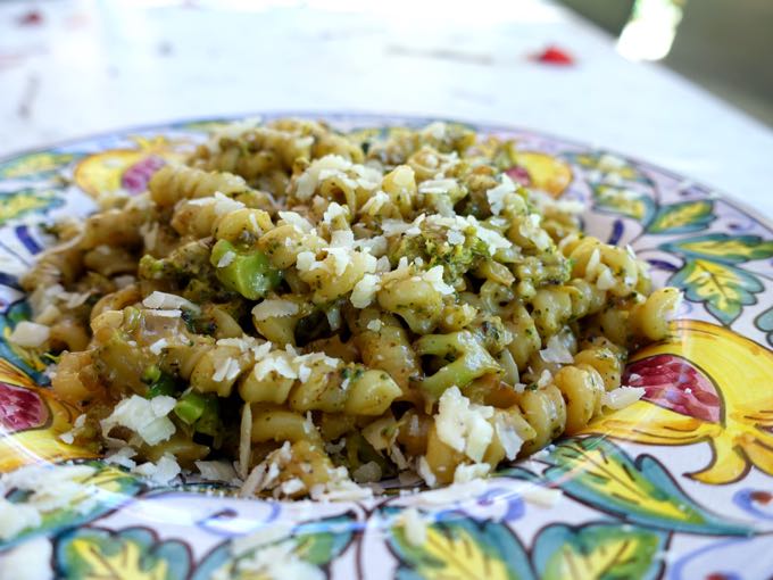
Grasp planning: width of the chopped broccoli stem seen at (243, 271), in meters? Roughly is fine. Close to 0.01 meters.
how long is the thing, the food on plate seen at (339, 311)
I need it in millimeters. It's 165 millimeters long.
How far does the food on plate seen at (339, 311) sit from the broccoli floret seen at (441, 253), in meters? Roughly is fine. approx 0.03 meters
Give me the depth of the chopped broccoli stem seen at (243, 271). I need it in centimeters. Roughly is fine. Somewhere near 28 centimeters.
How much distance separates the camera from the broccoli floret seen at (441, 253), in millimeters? Roughly 285 millimeters from the viewpoint.
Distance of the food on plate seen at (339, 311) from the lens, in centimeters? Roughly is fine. About 29 centimeters.
